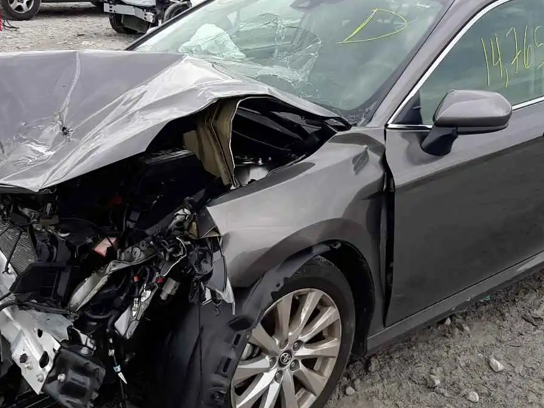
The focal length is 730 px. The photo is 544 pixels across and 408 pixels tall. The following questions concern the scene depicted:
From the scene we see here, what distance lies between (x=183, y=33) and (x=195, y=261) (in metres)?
2.05

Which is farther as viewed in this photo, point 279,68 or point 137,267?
point 279,68

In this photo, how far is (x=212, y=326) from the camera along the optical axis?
95.8 inches

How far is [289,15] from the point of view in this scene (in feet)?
12.1

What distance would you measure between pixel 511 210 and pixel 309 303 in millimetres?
1265

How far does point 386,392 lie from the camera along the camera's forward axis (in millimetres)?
3284

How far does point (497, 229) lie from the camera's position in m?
3.40

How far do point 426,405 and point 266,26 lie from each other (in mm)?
2015

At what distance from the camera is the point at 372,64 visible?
10.5 ft

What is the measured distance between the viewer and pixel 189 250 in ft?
7.77

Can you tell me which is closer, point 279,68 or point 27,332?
point 27,332

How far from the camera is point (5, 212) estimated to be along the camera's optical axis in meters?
2.69

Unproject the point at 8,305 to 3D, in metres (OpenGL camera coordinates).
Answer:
(-0.87, -0.33, -2.40)

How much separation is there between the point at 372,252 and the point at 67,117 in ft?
4.17

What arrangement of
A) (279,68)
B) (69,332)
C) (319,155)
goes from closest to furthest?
(69,332)
(319,155)
(279,68)

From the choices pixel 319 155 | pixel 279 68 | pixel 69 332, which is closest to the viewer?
pixel 69 332

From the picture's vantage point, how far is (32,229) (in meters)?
2.55

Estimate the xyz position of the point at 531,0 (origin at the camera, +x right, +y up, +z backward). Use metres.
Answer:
(1.29, 1.01, -3.62)

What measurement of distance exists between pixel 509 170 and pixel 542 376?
1025mm

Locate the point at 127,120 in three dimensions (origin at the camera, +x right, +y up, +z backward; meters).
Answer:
(-0.49, 0.28, -2.49)

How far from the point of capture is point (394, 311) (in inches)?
121

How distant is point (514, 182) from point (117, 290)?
196cm

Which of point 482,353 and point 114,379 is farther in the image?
point 482,353
